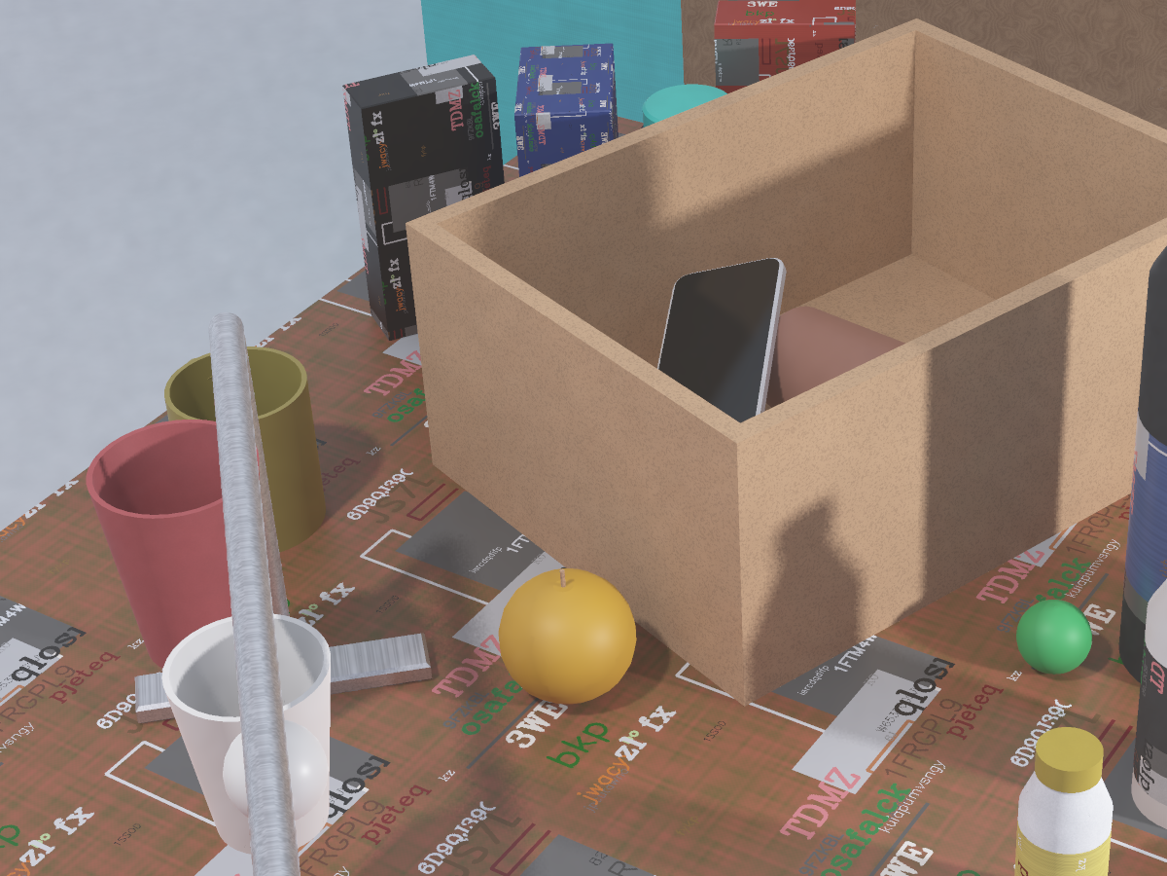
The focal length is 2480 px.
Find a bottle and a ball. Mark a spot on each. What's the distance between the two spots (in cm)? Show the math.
Bottle: pixel (1065, 809), depth ≈ 111.5 cm
Ball: pixel (1054, 637), depth ≈ 130.3 cm
Gap in the image plane ≈ 7.0 cm
Depth gap = 130.3 - 111.5 = 18.8 cm
Straight-line distance = √(gap in the image plane² + depth gap²) = √(7.0² + 18.8²) = 20.1 cm
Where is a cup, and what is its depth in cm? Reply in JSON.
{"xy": [166, 547], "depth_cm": 119.1}
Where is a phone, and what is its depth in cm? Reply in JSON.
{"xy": [725, 334], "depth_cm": 148.9}
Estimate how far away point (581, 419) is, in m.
1.348
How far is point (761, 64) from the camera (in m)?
1.625
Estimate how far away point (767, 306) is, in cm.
149.1
